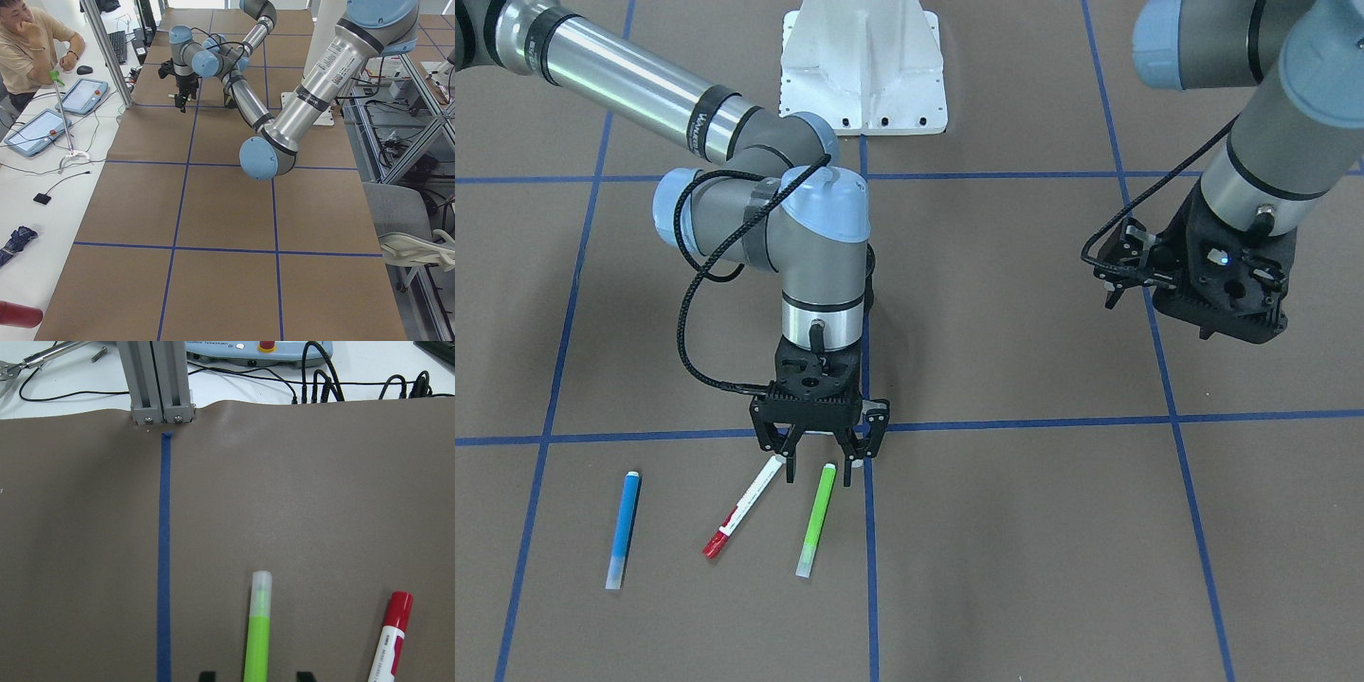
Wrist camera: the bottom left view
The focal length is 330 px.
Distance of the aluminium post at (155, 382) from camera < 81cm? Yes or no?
Yes
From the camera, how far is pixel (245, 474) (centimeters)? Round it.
34cm
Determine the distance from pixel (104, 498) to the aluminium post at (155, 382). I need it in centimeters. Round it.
13cm
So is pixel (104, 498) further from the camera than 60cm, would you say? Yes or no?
No
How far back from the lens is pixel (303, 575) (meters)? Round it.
0.28m
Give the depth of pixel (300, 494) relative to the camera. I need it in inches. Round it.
13in
